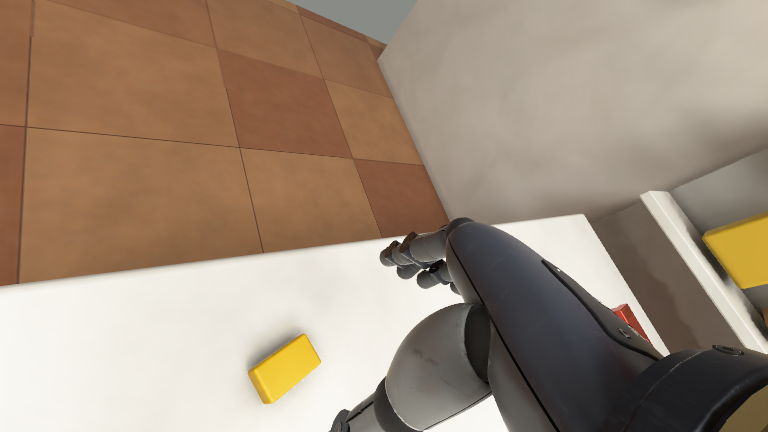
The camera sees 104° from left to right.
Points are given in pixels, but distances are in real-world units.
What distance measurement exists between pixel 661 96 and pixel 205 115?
1.836 m

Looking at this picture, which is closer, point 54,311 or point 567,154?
point 54,311

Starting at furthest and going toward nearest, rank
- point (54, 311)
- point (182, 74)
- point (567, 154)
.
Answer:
point (567, 154) > point (182, 74) > point (54, 311)

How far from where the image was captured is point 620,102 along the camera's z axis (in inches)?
50.27

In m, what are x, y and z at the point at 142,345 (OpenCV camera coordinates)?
(-0.195, 0.104, 0.245)

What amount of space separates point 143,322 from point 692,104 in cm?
166.8

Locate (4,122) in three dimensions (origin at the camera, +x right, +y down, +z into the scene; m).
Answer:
(-1.107, -0.273, 0.887)

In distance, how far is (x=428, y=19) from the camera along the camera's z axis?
6.608ft

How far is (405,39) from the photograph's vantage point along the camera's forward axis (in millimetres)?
2177

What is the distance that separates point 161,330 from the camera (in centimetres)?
25.7

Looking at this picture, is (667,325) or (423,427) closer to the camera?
(423,427)

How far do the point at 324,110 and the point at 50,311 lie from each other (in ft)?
5.505

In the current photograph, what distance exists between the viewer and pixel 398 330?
39.4 cm

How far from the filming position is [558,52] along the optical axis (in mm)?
1443

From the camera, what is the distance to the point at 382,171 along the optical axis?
180.0 cm

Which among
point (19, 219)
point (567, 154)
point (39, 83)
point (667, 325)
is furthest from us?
point (567, 154)

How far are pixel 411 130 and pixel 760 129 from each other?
63.12 inches

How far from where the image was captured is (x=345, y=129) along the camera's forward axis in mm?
1785

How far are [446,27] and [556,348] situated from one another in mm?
2233

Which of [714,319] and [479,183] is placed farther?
[479,183]

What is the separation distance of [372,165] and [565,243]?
114.7 centimetres

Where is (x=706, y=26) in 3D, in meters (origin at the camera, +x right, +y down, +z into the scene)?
(1.150, -0.676, 1.084)

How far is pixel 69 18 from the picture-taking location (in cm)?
114.4
